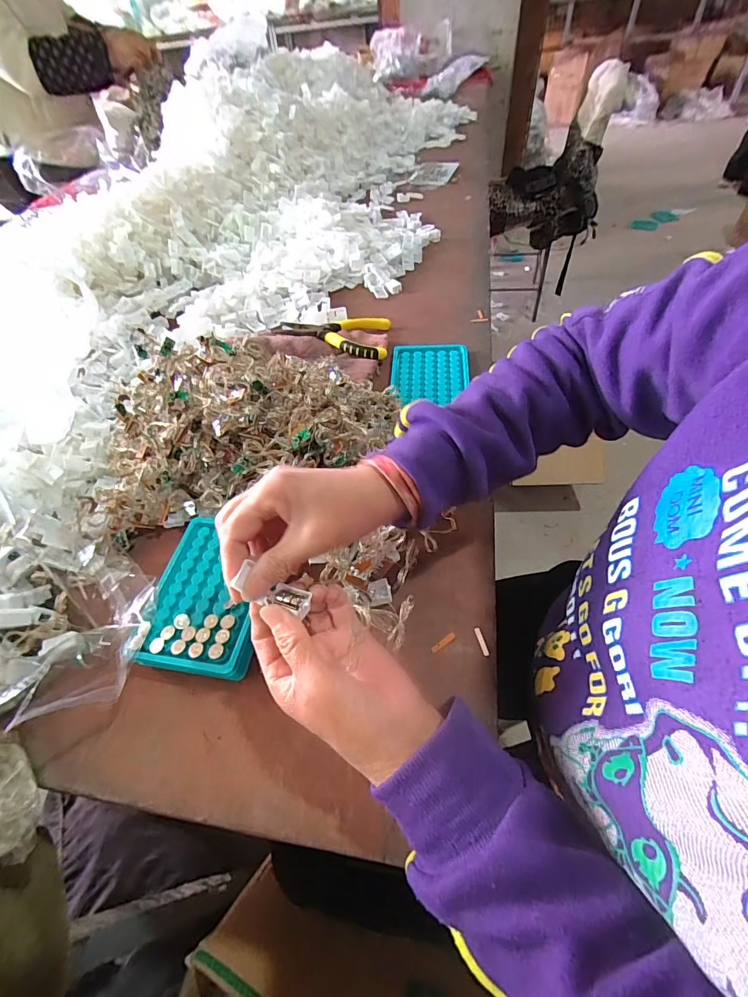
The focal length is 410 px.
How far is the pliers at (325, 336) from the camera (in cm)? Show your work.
Opposite edges: (270, 332), (386, 348)
True size across the view ≈ 16.4 cm
Size in the image = sqrt((386 - 270)^2 + (348 - 332)^2) = 117 px
Distance from the camera = focal length * true size / size in the image = 410 * 16.4 / 117 = 57.5 cm
